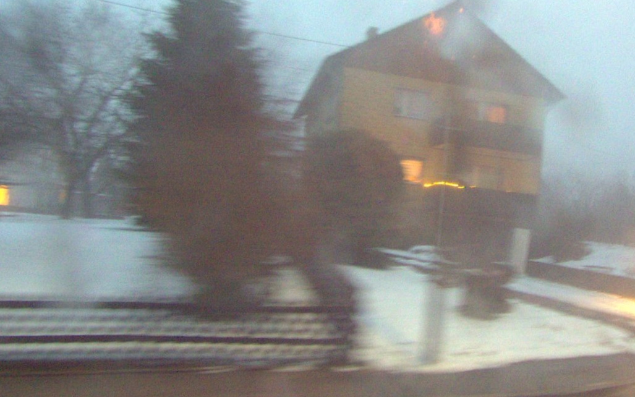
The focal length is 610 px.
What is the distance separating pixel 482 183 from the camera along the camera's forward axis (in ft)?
106

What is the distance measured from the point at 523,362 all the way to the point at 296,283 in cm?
388

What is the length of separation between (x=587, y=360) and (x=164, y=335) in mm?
5795

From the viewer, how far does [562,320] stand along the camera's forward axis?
10025mm

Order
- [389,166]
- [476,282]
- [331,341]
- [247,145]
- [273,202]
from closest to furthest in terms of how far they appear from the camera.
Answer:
1. [331,341]
2. [273,202]
3. [247,145]
4. [476,282]
5. [389,166]

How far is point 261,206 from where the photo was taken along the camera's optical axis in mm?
8120

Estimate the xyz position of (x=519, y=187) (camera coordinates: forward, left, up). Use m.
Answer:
(27.60, -9.23, 0.52)

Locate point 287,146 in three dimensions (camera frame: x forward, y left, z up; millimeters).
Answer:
(8619, 414, 687)

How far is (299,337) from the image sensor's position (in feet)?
23.4

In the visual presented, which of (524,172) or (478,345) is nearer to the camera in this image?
(478,345)

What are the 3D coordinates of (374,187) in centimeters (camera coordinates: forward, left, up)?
(1389, -130, 23)

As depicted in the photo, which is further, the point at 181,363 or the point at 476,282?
the point at 476,282

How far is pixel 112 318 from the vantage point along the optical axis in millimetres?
6590

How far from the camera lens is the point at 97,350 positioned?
654cm

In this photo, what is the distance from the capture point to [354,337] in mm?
7353

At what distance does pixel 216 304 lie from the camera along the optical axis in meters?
6.88

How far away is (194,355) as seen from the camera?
6872mm

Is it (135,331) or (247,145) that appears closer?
(135,331)

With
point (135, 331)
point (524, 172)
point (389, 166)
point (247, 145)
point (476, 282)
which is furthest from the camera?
point (524, 172)

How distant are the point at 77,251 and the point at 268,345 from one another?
17.1ft

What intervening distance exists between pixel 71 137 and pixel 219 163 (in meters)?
3.76

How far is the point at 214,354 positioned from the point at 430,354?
2640mm

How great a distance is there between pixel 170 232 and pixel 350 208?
6.33 m
